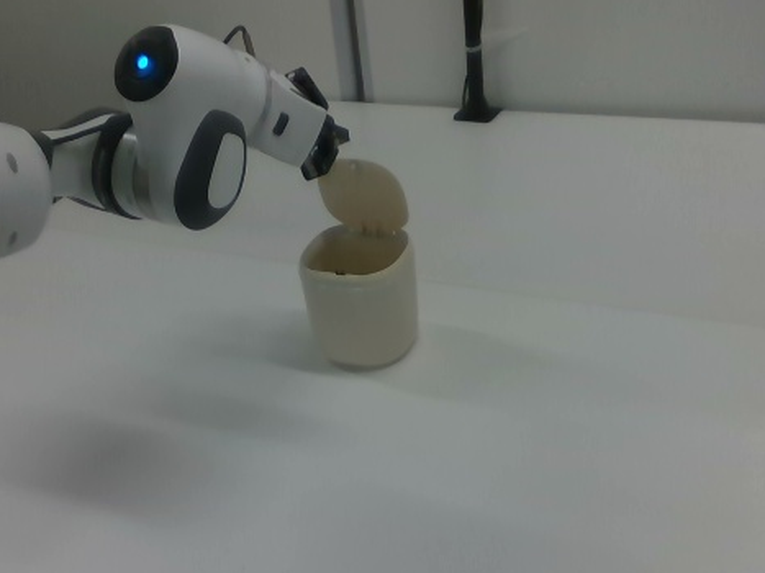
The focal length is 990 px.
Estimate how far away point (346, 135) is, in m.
1.172
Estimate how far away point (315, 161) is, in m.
1.099
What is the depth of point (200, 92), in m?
0.883
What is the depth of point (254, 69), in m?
0.957
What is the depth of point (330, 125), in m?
1.139
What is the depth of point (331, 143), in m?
1.141
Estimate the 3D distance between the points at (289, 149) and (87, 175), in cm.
19.4
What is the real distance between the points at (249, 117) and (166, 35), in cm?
12.2
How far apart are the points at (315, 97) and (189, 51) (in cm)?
27.9
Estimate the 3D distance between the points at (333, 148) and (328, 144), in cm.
0.8
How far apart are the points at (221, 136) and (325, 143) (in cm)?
25.4
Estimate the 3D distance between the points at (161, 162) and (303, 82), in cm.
28.2
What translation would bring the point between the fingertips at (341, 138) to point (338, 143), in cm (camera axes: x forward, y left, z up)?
-2.7, 0.4, -1.1
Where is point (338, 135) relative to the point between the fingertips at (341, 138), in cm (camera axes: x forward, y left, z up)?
-3.3, 0.4, -0.2
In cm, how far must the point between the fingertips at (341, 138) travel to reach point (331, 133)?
5.1
